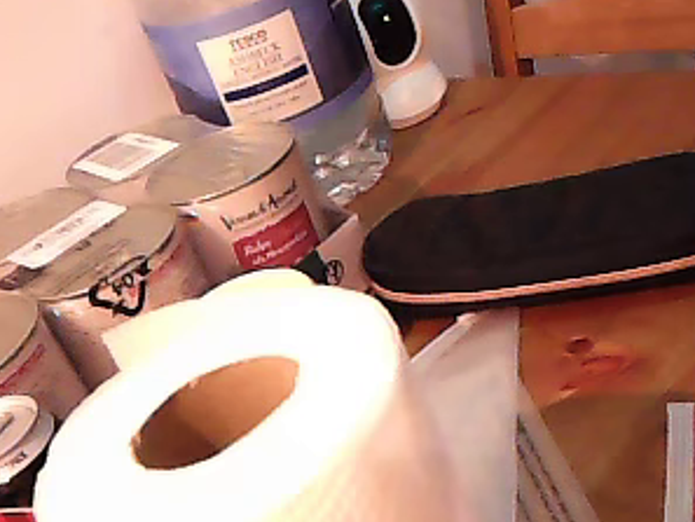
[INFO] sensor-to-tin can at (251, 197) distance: 64.3 cm.
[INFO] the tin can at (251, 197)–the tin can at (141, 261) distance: 8.5 cm.
